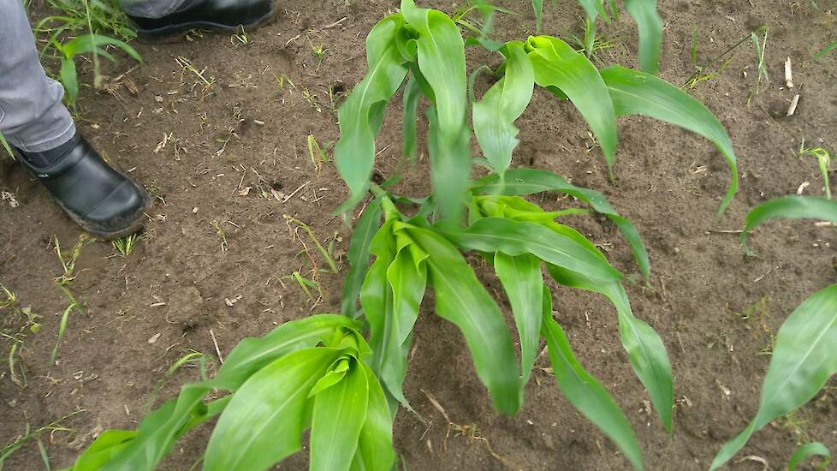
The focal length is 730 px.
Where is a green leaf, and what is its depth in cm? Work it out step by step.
Location: (368, 107)
Endpoints: (342, 208), (394, 14)
Size in the image = sqrt((394 - 342)^2 + (208 - 14)^2) = 201 px
True size: about 24.0 cm
Distance from the camera = focal length * true size / size in the image = 730 * 24.0 / 201 = 87.2 cm
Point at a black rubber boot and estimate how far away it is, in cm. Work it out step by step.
Location: (89, 188)
Endpoints: (15, 149), (142, 224)
Size in the image = sqrt((142 - 15)^2 + (224 - 149)^2) = 147 px
True size: about 23.0 cm
Distance from the camera = focal length * true size / size in the image = 730 * 23.0 / 147 = 114.2 cm
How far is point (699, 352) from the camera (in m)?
1.079
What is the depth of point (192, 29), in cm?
129.3
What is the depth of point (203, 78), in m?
1.255
